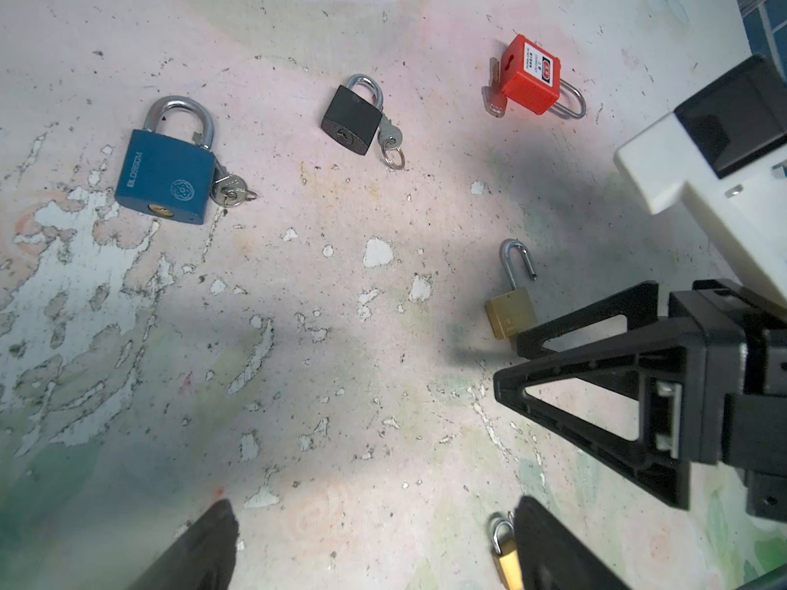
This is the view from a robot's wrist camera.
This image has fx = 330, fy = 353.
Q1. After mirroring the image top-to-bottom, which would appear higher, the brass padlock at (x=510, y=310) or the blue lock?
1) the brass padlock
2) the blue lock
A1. 1)

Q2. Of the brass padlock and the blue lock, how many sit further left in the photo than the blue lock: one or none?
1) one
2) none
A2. 2)

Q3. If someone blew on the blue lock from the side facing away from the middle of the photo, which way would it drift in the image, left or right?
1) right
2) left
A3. 1)

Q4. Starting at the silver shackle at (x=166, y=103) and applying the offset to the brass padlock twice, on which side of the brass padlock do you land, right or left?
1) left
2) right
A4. 2)

